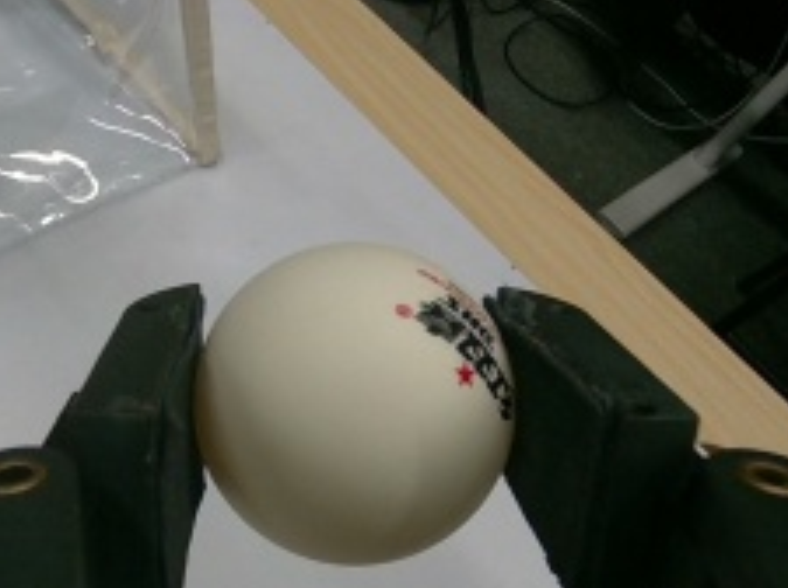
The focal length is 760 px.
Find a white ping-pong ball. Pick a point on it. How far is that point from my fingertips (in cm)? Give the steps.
Where the fingertips would meet: at (346, 348), depth ≈ 11.2 cm
White ping-pong ball: at (351, 379), depth ≈ 8.0 cm
Ahead = object depth - fingertip depth = 8.0 - 11.2 = -3.2 cm
Right of the fingertips ≈ -0.2 cm
Down from the fingertips ≈ 0.1 cm
Total distance = sqrt(ahead^2 + right^2 + down^2) = sqrt((-3.2)^2 + (-0.2)^2 + 0.1^2) = 3.2 cm
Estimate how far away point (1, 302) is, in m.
0.299
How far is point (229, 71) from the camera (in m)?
0.405
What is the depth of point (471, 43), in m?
1.591
